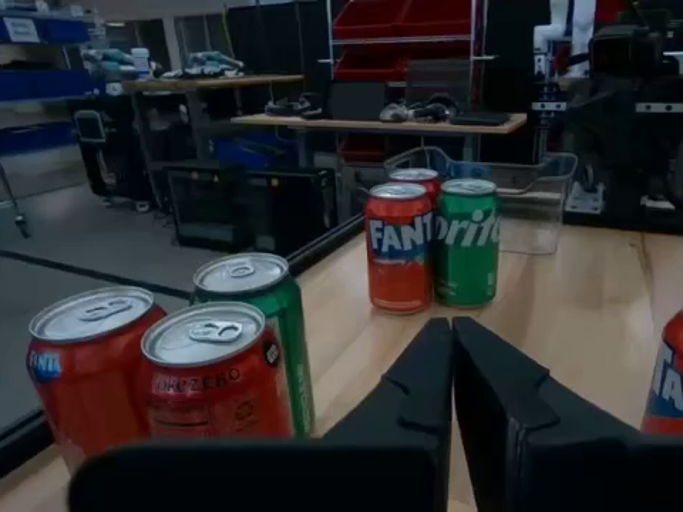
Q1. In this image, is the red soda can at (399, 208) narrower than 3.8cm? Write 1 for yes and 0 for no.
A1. 0

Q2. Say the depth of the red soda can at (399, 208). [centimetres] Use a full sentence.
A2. Looking through the camera, the red soda can at (399, 208) is about 41.6cm away.

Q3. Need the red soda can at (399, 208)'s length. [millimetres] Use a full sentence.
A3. The physical length of the red soda can at (399, 208) comes to roughly 125mm.

